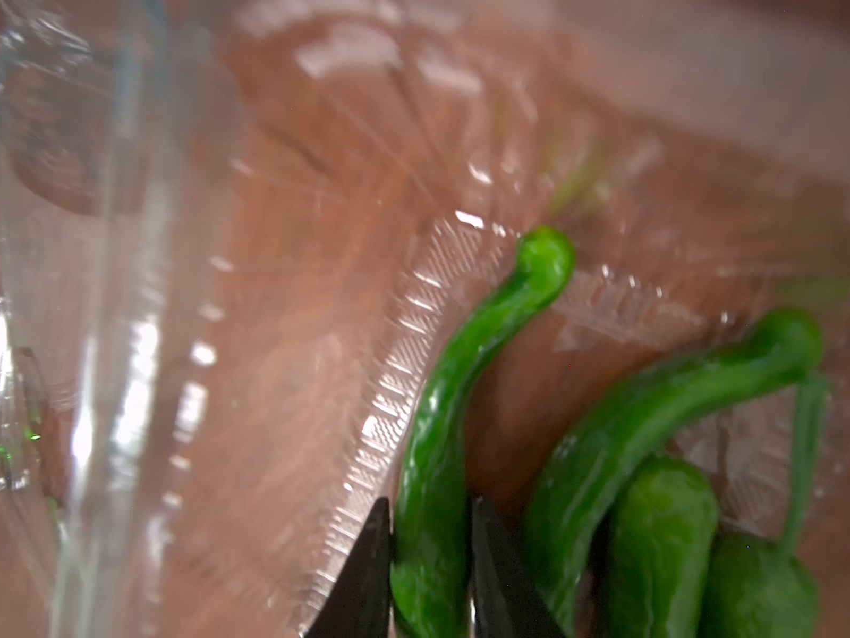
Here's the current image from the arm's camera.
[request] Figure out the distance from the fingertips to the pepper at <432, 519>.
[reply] 0.6 in
